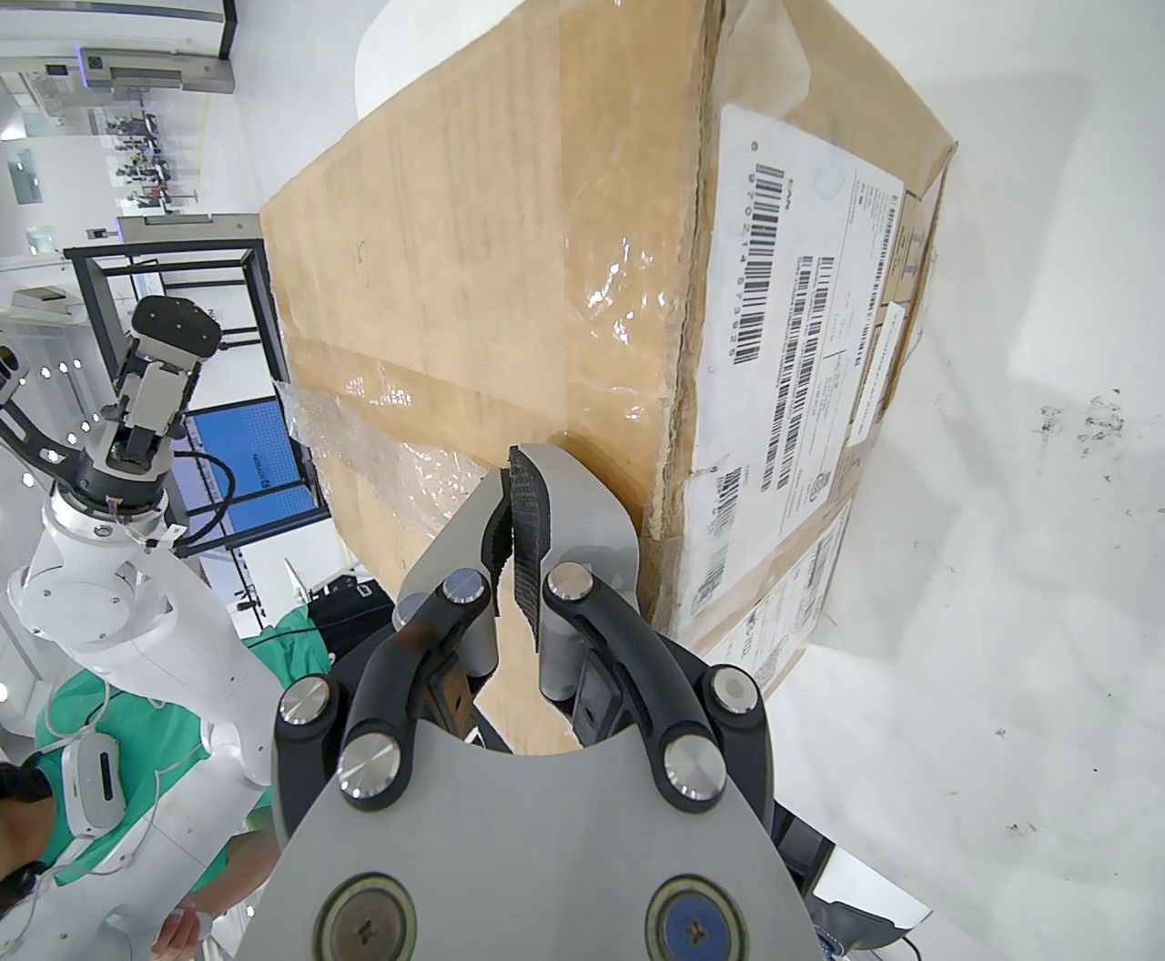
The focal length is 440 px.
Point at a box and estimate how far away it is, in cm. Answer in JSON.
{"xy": [637, 235], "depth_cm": 7.0}
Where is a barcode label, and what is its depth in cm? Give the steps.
Position in the image: (766, 181)
Endpoints: (748, 361), (768, 165)
Apparent size = √((768 − 748)² + (361 − 165)²) = 197 px
True size ≈ 3.2 cm
Depth = focal length × true size / apparent size = 440 × 3.2 / 197 = 7.1 cm
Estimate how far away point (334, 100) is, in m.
2.056
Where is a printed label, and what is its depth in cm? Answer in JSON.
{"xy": [806, 218], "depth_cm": 8.0}
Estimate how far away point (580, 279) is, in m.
0.083
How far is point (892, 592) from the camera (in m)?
0.197
